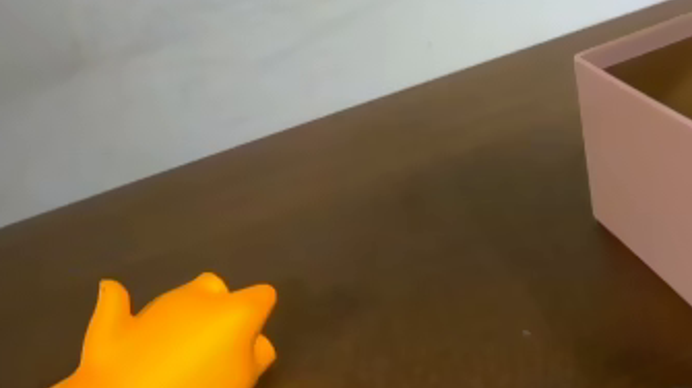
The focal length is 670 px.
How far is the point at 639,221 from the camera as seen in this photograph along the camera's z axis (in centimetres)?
34.1

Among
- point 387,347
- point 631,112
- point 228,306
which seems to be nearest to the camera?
point 631,112

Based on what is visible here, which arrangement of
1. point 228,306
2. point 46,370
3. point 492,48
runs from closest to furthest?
1. point 228,306
2. point 46,370
3. point 492,48

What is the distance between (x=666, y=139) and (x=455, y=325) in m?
0.139

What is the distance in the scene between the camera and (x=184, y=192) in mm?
585

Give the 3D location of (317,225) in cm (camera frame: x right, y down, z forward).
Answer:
(-2.1, 2.3, 47.5)

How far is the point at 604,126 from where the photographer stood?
1.109ft

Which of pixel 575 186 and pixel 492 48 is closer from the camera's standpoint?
pixel 575 186

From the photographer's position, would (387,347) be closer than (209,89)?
Yes

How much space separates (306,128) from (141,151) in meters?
0.157

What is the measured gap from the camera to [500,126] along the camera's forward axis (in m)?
0.520

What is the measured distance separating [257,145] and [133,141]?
0.115 meters

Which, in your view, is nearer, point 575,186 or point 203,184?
point 575,186

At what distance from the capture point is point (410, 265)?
0.407 meters

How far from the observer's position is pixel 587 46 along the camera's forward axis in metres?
0.599

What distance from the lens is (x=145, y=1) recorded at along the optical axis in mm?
565

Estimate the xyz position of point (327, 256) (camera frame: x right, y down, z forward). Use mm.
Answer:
(-13, 41, 439)

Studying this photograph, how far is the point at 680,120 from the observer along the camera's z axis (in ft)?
0.876

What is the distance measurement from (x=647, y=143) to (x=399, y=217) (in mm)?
187

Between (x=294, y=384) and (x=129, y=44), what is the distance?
36.4 cm

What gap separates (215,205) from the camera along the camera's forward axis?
548 millimetres

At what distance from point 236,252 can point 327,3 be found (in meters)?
0.245

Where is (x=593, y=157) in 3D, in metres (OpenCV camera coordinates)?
(0.133, -0.019, 0.363)
